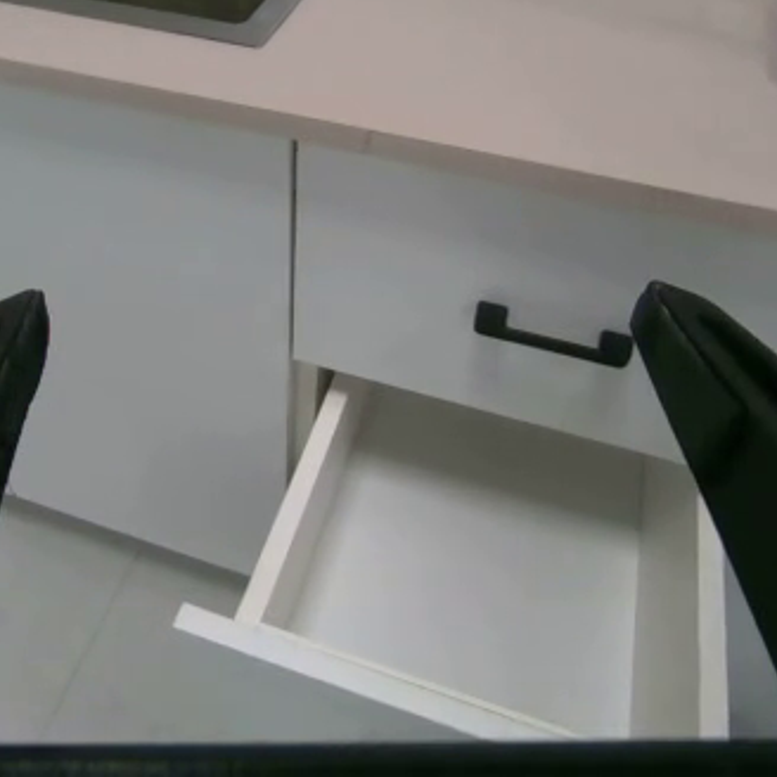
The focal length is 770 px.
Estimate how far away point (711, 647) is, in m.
0.534
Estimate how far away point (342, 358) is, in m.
0.612
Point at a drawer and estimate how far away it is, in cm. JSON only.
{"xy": [486, 586], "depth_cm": 69.5}
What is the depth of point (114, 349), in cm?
69.9
